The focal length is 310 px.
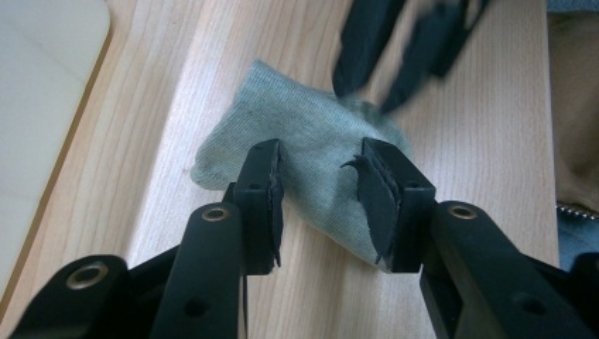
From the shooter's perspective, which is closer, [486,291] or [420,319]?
[486,291]

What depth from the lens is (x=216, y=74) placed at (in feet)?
0.497

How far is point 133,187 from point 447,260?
129 mm

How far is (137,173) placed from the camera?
139mm

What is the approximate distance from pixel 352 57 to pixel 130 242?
11.7 centimetres

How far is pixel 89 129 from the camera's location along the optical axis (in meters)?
0.146

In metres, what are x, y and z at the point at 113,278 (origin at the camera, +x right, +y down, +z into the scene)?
(-0.034, 0.020, 0.055)

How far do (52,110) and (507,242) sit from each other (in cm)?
16.9

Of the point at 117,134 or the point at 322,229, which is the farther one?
the point at 117,134

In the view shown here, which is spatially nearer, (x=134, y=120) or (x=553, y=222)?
(x=553, y=222)

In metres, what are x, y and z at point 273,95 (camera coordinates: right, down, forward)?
(-0.007, -0.021, 0.087)

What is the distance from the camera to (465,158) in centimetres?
13.4

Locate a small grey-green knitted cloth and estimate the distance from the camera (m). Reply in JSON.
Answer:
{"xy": [311, 163], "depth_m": 0.097}

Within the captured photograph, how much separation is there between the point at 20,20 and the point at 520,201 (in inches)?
8.16

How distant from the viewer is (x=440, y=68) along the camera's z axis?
3.64 inches

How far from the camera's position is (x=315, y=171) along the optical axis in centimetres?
9.7

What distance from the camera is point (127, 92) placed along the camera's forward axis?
15.1 cm

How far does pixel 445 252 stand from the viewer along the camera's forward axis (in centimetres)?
6.4
